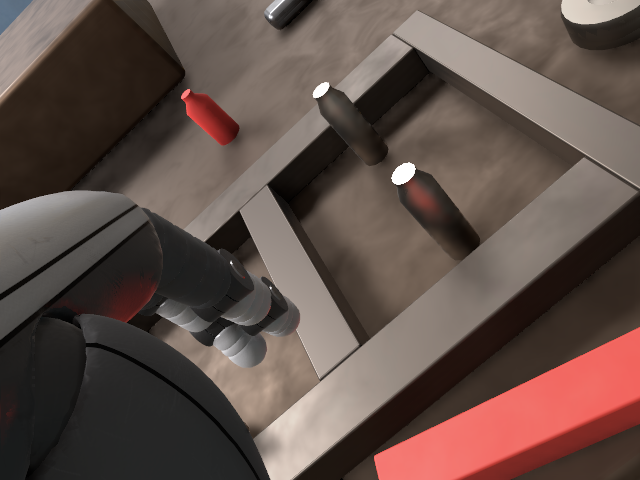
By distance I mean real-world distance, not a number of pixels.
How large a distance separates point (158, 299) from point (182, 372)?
0.316 feet

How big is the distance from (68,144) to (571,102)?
2.682 feet

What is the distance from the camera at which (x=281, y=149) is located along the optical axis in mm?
617

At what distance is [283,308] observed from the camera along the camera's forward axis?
7.60 inches

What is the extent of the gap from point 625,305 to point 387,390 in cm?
15.3

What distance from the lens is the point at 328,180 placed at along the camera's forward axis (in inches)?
23.60

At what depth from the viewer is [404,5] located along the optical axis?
2.275 ft

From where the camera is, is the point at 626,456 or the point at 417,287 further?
the point at 417,287

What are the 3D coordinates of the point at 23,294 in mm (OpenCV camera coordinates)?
(-40, 7, 79)

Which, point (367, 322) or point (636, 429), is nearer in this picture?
point (636, 429)

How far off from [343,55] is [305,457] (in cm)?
49.1

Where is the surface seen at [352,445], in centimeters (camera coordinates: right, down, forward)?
(2.1, 13.4, 38.9)

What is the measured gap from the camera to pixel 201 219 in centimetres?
63.8

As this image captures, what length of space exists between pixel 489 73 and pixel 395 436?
29.5 centimetres

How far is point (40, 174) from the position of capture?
99.0 centimetres

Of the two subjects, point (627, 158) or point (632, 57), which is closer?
point (627, 158)

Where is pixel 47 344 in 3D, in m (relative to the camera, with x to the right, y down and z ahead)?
(-0.036, 0.014, 0.079)

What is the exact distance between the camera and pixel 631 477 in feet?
1.017

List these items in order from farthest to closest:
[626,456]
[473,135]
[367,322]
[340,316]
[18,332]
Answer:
[473,135] → [367,322] → [340,316] → [626,456] → [18,332]

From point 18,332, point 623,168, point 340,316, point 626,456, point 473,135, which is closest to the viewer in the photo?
point 18,332

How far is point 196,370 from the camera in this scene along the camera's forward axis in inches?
3.64

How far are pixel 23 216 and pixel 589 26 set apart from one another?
474mm

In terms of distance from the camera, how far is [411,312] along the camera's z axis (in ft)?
1.322
